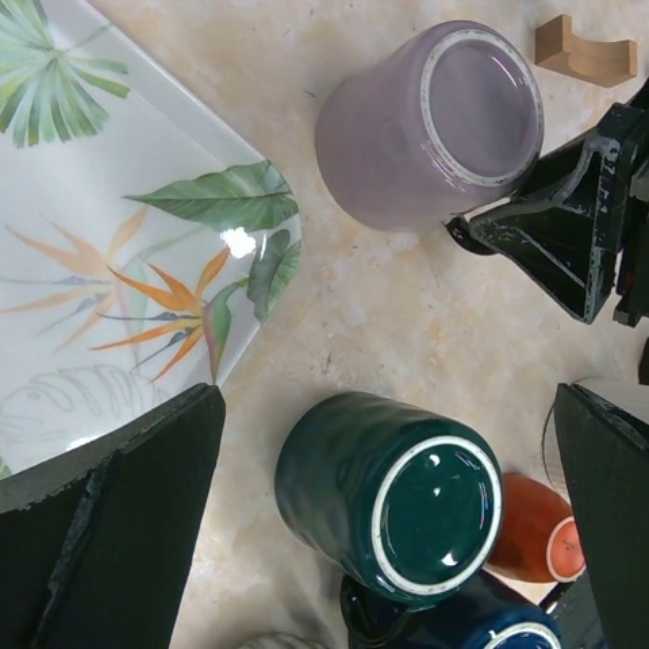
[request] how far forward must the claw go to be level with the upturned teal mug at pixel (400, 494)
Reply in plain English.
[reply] Depth-wise, along the approach, the upturned teal mug at pixel (400, 494) lies in front of the fingers by 2.3 cm.
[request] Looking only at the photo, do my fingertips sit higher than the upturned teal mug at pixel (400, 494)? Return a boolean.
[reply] True.
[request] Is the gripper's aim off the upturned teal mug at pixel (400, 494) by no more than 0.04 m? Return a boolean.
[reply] False
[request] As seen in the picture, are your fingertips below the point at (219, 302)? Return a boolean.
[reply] True.
